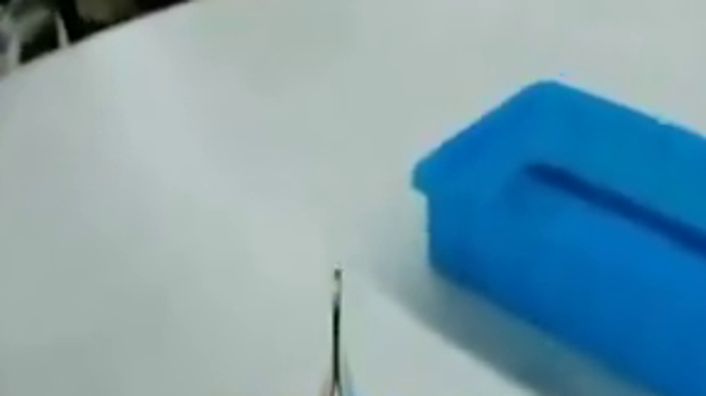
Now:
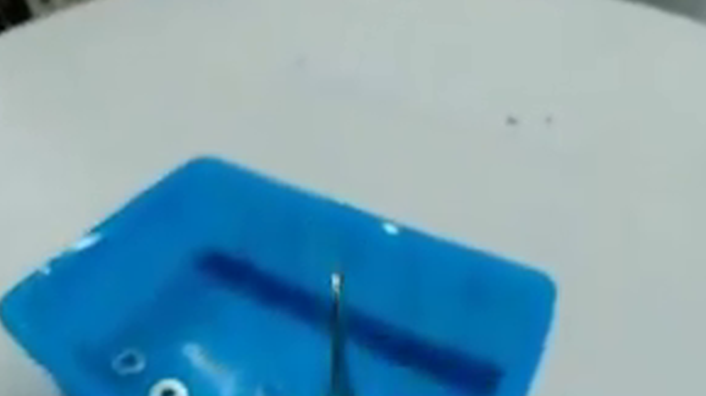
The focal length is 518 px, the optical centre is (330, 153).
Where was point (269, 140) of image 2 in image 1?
hidden
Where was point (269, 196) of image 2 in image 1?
[603, 115]
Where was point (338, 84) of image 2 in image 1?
[588, 50]
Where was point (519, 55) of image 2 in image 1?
out of view
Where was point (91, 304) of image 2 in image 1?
[461, 192]
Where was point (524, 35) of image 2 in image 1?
out of view
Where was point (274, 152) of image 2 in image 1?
hidden
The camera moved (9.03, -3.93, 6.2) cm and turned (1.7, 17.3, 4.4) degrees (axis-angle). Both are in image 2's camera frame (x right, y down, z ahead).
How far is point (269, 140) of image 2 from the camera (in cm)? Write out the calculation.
Match in image 1: hidden, so can't triangulate
Depth ≈ 36.3 cm
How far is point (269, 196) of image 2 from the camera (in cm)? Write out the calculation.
Match in image 1: (603, 115)
Lens distortion: too large to triangulate
Depth ≈ 22.2 cm
